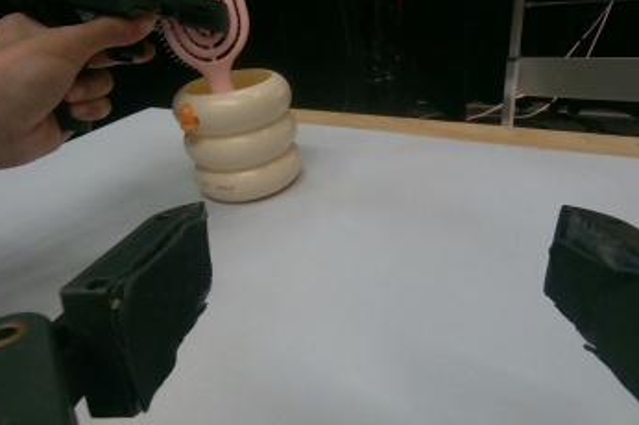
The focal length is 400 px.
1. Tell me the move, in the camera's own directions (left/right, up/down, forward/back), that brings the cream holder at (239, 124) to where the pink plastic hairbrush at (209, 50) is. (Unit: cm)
left 2.3; up 5.9; back 0.3
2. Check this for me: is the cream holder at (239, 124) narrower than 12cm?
Yes
